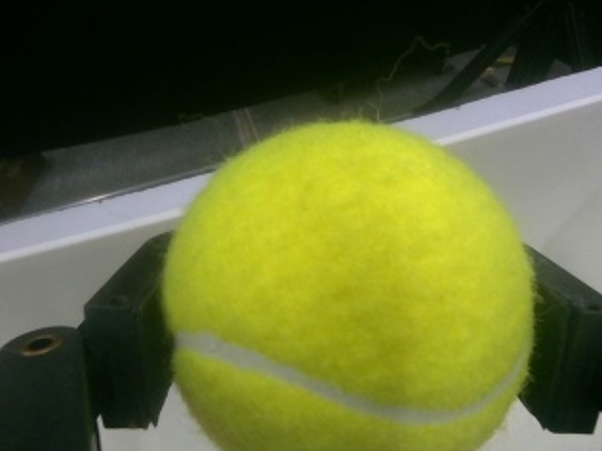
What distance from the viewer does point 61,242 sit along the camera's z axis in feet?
0.384

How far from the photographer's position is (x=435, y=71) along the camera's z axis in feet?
4.661

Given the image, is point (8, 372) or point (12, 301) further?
point (12, 301)

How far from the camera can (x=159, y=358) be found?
0.073 metres

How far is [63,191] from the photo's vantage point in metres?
1.189

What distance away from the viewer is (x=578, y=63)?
119.0 centimetres

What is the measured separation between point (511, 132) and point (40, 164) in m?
1.401

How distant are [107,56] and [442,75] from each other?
43.32 inches

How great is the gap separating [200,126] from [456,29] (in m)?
0.817

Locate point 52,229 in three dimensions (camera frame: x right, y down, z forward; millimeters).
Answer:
(-152, 2, 248)

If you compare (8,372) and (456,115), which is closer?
(8,372)

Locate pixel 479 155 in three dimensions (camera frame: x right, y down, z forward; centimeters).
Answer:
(6.1, -2.4, 14.2)

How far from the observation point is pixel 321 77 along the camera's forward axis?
3.745ft

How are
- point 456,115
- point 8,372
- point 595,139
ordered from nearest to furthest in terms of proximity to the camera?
point 8,372
point 595,139
point 456,115

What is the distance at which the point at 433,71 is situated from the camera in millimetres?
1413

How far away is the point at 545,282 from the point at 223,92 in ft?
3.601

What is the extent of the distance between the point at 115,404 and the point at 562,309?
0.077 metres

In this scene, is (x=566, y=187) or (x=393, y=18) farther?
(x=393, y=18)

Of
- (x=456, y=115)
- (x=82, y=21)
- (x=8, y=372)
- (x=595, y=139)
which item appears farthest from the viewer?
(x=82, y=21)

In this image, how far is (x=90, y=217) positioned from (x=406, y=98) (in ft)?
4.532

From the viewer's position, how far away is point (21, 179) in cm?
116.5

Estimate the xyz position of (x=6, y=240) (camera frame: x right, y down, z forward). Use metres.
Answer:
(-0.178, 0.009, 0.245)

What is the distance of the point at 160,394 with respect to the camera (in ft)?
0.240
